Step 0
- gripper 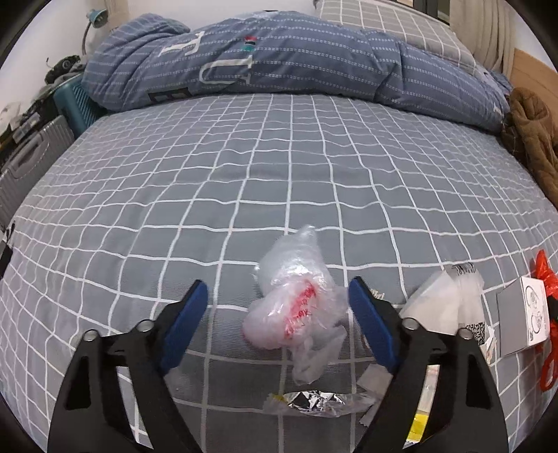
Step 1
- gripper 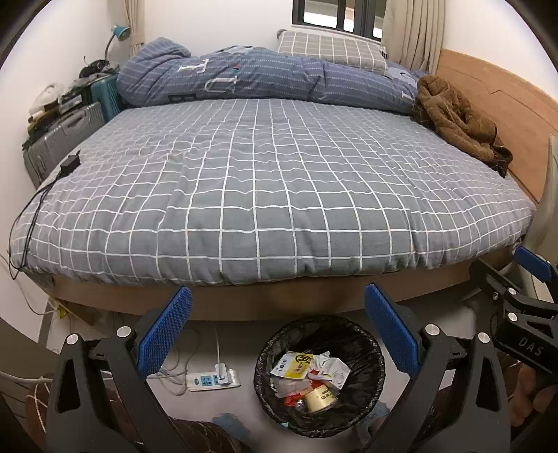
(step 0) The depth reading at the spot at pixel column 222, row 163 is 266 mm.
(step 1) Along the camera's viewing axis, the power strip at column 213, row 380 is 510 mm out.
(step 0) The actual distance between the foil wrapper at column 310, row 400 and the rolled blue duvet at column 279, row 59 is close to 600 mm.
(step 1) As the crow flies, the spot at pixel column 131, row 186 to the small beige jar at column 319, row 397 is 632 mm.
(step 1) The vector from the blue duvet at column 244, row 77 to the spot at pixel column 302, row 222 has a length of 832 mm.
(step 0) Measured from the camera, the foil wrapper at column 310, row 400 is 100 mm away.
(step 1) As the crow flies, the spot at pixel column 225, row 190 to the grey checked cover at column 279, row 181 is 90 mm.
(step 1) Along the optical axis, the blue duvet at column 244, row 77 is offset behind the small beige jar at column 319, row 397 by 357 mm.
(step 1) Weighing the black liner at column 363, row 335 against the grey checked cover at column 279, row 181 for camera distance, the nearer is the grey checked cover.
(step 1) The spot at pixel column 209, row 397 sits 488 mm from the camera.
